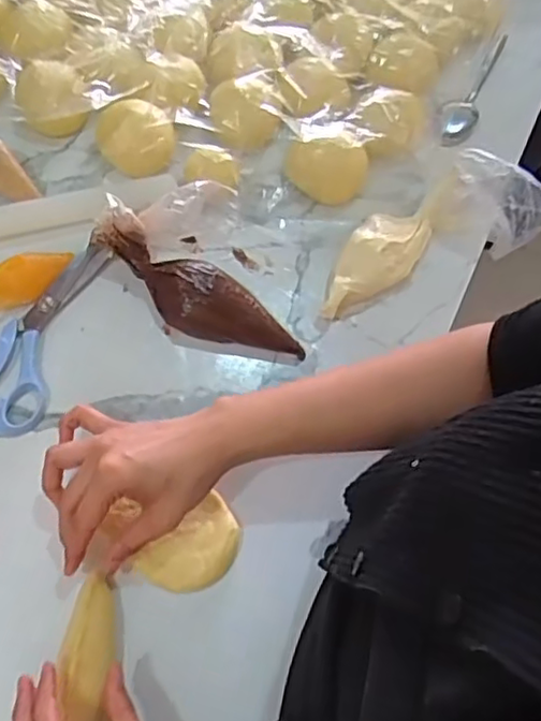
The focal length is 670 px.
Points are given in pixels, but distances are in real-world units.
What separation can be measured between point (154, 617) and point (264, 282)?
10.75 inches

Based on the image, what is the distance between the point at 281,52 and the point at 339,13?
9.5cm

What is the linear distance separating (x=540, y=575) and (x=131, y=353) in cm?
35.8

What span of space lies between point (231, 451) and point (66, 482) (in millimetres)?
121

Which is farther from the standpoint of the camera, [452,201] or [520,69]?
[520,69]

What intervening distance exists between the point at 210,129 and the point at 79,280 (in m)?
0.186

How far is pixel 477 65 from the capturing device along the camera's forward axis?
2.309ft

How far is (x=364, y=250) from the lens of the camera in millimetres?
563

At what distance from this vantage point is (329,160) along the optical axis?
1.958 ft

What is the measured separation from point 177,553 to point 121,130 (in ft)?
1.136

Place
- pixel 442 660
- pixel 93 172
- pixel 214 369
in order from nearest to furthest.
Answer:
pixel 442 660, pixel 214 369, pixel 93 172

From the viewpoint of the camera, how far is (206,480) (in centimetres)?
42.8

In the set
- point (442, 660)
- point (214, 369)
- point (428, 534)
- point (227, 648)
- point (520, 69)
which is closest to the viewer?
point (442, 660)

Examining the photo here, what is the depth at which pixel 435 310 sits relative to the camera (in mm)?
596

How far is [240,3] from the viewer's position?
0.660 m

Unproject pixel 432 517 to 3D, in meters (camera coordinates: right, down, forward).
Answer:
(0.062, 0.061, 0.284)

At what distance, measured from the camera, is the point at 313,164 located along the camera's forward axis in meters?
0.595

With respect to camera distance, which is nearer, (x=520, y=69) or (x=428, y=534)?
(x=428, y=534)

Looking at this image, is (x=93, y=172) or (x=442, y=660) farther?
(x=93, y=172)

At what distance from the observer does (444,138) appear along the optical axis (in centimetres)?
67.3

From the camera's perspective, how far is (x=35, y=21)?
59.3cm

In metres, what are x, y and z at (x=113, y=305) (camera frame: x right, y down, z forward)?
(-0.131, -0.046, 0.541)

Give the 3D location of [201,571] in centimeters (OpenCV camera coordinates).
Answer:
(-4.9, 14.0, 46.6)
